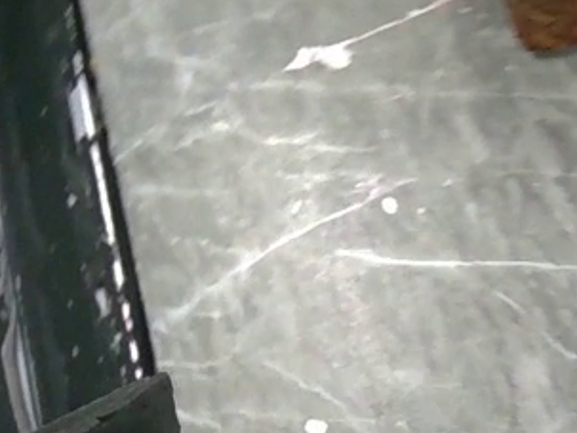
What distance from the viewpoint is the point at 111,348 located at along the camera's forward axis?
42.6cm

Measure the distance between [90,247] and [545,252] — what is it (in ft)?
0.759

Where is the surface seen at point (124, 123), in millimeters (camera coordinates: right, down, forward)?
(-81, -47, 454)

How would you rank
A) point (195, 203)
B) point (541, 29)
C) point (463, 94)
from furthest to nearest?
point (195, 203) → point (463, 94) → point (541, 29)

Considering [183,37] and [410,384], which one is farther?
[183,37]

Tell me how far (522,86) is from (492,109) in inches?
0.66

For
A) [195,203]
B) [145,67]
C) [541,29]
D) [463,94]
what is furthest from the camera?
[145,67]

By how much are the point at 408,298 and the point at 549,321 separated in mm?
64

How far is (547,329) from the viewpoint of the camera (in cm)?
33.5

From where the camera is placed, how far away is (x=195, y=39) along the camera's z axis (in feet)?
1.467

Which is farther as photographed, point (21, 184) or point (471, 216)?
point (21, 184)

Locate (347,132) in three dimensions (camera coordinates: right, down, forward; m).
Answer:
(0.029, -0.039, 0.397)

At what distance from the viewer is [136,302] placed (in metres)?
0.427

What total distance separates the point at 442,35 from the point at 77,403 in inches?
9.94

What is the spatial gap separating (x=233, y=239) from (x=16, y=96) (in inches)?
6.24

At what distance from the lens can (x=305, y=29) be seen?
420mm

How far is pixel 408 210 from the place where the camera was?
375 millimetres

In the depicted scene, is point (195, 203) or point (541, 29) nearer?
point (541, 29)

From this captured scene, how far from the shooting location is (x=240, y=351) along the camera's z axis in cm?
39.6

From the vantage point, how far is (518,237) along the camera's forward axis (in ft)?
1.147

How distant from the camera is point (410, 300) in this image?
365 millimetres

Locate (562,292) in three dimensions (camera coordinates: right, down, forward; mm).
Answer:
(116, 32, 336)
